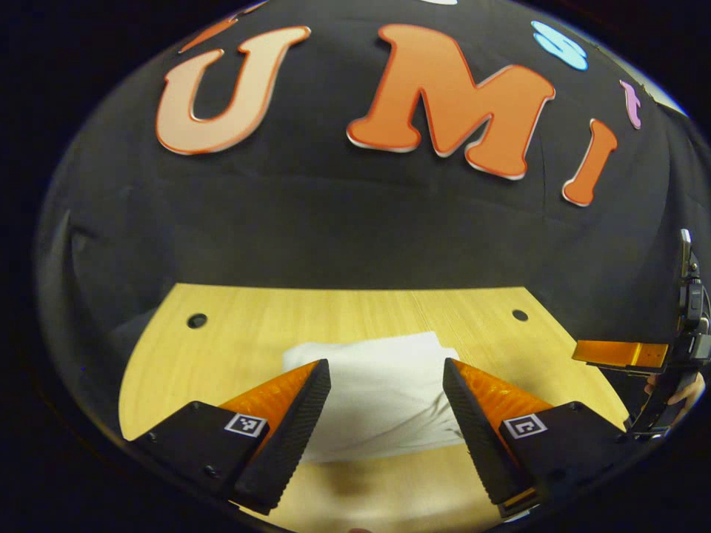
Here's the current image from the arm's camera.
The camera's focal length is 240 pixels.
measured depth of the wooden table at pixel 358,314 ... 40.4 centimetres.
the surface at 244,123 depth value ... 30.4 centimetres.
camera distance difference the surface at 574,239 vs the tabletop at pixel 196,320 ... 12.4 centimetres.
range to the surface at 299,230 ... 44.2 centimetres.
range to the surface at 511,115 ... 27.8 centimetres.
